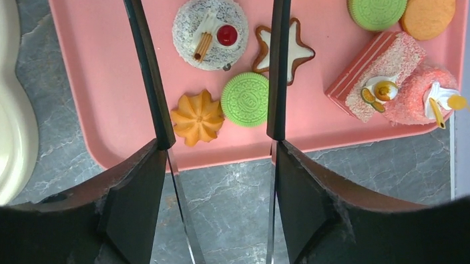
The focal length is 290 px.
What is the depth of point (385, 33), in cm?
21.8
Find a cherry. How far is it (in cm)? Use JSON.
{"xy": [226, 35], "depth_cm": 18.4}
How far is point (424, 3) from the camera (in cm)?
21.9
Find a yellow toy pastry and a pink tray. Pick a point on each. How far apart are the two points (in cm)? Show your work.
Yellow toy pastry: pixel (197, 117), depth: about 22.2 cm
Pink tray: pixel (87, 4), depth: about 20.7 cm
Gap in the image plane: about 11.4 cm
Depth gap = 22.2 - 20.7 = 1.5 cm
Distance = sqrt(gap in the image plane^2 + depth gap^2) = sqrt(11.4^2 + 1.5^2) = 11.5 cm
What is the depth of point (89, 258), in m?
0.065
